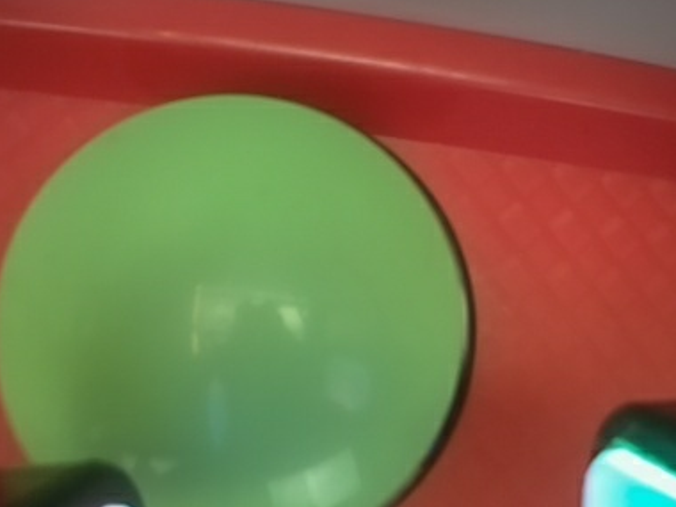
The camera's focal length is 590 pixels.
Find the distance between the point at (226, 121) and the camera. 9 centimeters.
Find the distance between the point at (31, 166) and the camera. 12 centimeters.
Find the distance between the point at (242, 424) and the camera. 8 centimeters.
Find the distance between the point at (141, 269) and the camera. 9 centimeters.
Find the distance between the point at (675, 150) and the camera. 12 centimeters.
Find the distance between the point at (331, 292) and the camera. 9 centimeters.
